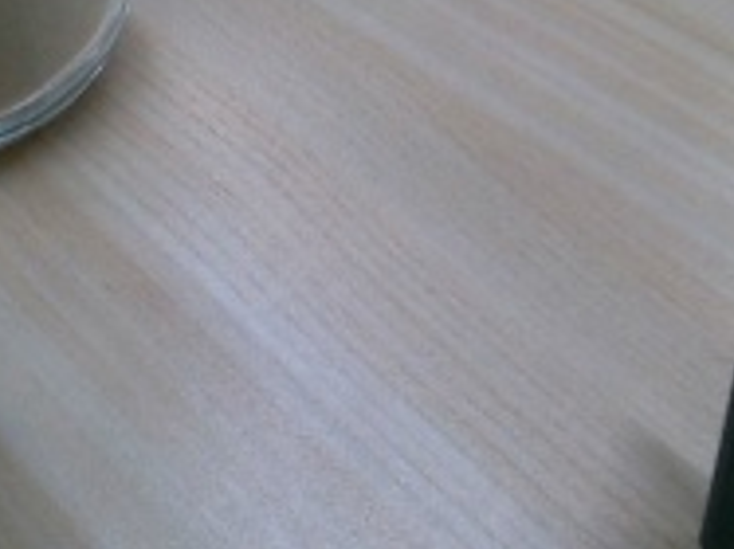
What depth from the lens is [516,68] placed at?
0.496ft

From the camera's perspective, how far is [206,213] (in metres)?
0.126

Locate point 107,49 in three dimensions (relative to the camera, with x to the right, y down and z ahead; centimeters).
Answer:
(-3.9, -3.4, 12.7)

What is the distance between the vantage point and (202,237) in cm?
12.4

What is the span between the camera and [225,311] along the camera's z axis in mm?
118

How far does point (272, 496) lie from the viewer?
106 millimetres

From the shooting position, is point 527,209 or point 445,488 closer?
point 445,488

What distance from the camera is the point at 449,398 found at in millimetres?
117

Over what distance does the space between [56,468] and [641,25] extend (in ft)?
0.406

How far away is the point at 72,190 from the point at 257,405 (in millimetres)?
44

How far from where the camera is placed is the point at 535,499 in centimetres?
11.2

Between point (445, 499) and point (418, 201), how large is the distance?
4.6 cm

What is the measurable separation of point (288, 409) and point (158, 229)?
0.034 metres

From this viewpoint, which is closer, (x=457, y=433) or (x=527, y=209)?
(x=457, y=433)

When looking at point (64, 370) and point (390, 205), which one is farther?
point (390, 205)

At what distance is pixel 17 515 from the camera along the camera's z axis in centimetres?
9.8

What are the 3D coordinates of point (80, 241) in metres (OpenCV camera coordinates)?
(-0.042, -0.005, 0.120)

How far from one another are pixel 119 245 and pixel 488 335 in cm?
5.4

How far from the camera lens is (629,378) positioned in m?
0.123

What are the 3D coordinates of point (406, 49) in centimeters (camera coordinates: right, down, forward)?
(0.6, -3.8, 15.0)

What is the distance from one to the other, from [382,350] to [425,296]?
0.011 m
